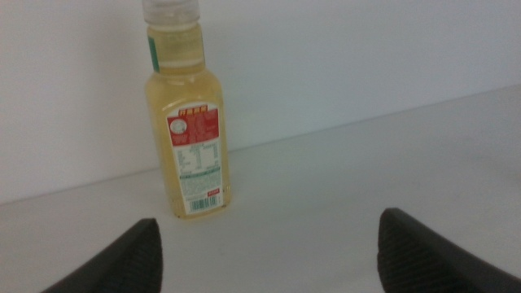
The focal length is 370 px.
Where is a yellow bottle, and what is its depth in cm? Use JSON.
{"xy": [183, 85], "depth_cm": 29.0}
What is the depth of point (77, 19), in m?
0.33
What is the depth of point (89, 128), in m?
0.39
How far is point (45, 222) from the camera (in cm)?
36.1
